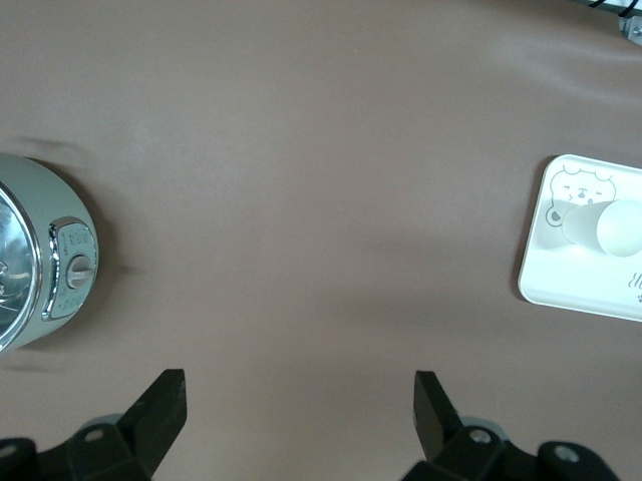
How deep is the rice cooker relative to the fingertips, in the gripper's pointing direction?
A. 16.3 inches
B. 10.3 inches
B. 10.3 inches
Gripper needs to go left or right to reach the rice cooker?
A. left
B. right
A. left
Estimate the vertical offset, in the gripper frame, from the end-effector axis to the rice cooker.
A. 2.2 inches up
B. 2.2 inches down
A. 2.2 inches up
